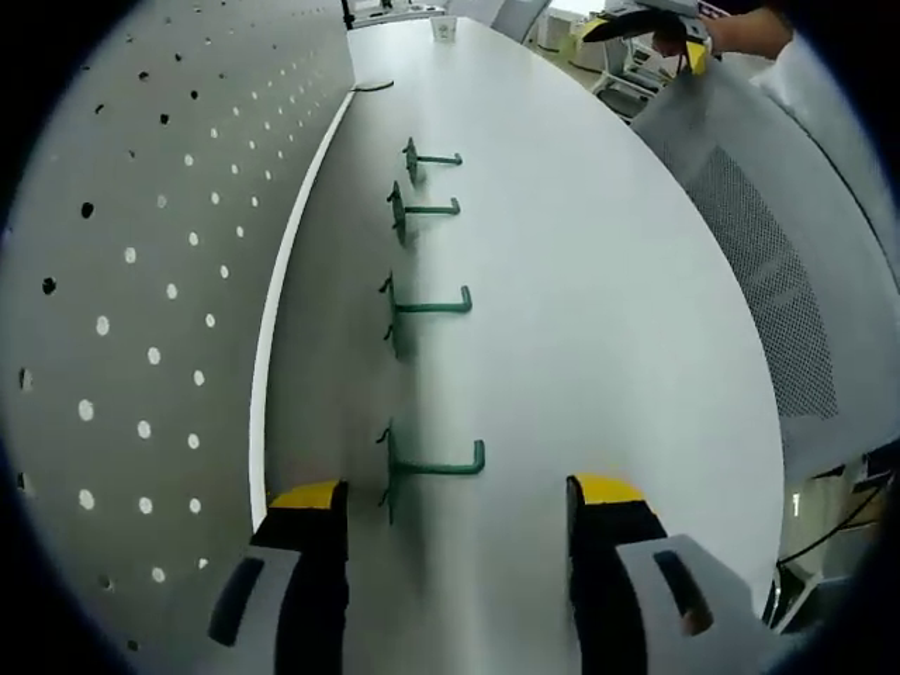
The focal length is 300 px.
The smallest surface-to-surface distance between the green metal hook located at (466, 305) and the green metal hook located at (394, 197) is 3.0 cm.
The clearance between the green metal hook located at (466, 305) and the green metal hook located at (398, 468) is 3.3 cm.
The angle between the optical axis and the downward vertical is 23°.
